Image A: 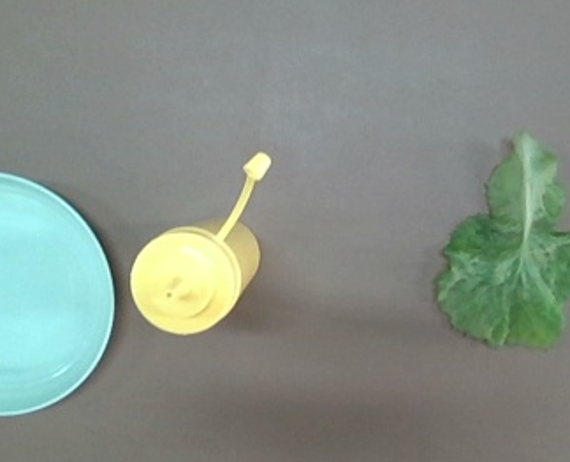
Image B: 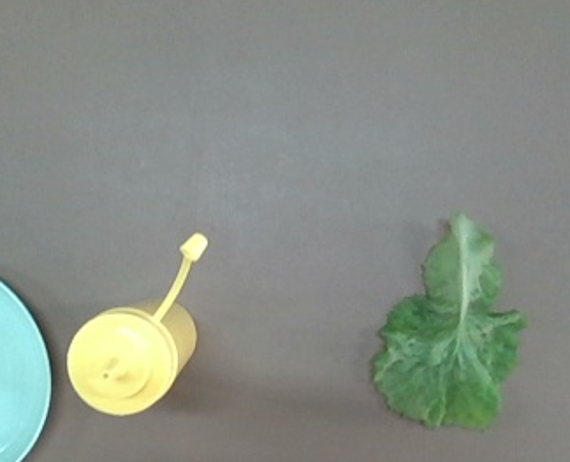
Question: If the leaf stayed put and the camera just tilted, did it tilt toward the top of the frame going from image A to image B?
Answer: Yes

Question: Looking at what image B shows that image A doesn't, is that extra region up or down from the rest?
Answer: Up

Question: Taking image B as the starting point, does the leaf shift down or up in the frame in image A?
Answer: Up

